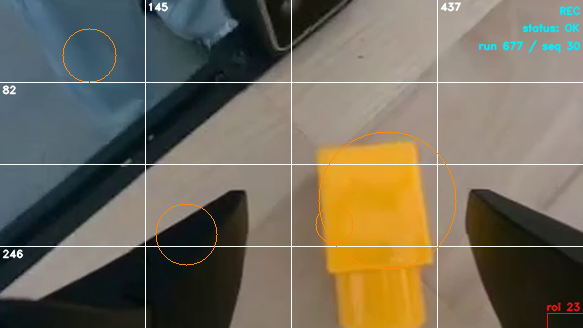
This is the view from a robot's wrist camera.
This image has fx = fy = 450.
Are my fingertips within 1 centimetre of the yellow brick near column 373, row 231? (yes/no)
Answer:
No.
